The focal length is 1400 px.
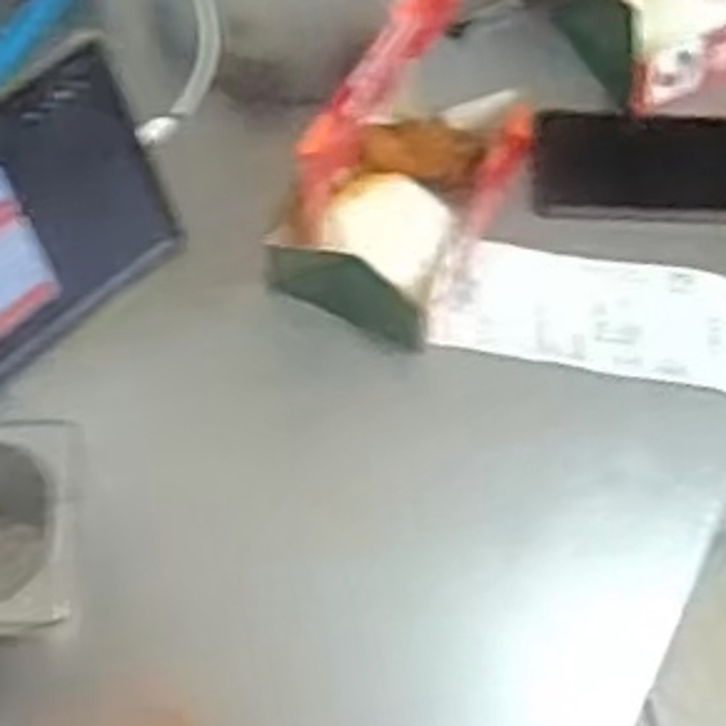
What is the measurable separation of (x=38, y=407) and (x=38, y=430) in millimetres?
124

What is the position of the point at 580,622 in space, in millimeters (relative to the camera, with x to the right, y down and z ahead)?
(127, 151, 838)

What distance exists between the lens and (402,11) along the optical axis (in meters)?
0.794

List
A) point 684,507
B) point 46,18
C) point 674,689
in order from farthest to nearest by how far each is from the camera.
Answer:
point 674,689
point 46,18
point 684,507

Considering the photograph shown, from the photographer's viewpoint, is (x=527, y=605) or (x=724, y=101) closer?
(x=527, y=605)

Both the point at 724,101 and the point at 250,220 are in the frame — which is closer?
the point at 250,220

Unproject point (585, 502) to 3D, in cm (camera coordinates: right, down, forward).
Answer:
(13.0, 8.2, 83.8)

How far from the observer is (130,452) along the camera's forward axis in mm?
863

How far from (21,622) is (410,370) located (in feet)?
0.949

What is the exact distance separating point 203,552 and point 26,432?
179mm

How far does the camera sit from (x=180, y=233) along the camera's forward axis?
856 millimetres

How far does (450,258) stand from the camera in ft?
2.784

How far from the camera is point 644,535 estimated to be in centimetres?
82.6

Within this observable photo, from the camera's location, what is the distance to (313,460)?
0.872 meters

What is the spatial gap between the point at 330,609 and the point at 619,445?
20.2 centimetres

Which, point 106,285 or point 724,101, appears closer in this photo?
point 106,285

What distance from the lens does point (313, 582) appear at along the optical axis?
2.851ft

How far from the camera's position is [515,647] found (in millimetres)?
850

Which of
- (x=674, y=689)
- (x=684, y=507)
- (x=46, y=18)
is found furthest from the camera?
(x=674, y=689)

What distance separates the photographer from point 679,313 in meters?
0.872

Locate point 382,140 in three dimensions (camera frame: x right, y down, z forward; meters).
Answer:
(0.013, -0.140, 0.876)

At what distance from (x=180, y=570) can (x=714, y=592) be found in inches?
36.62

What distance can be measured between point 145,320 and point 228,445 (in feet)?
0.305
